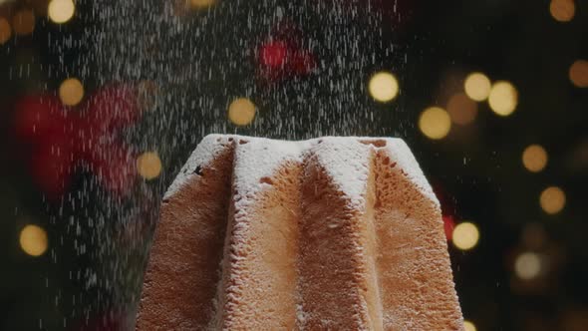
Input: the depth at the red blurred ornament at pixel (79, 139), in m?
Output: 1.263 m or so.
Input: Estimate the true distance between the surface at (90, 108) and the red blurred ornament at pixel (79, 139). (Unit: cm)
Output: About 4.1 cm, straight-line.
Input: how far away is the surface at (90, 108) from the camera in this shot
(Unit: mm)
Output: Its depth is about 1265 mm.
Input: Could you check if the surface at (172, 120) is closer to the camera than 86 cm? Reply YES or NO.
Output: NO.
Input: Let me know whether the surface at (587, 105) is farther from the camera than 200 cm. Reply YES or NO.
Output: NO.
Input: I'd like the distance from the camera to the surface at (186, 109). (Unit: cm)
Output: Estimated at 126.0 cm.
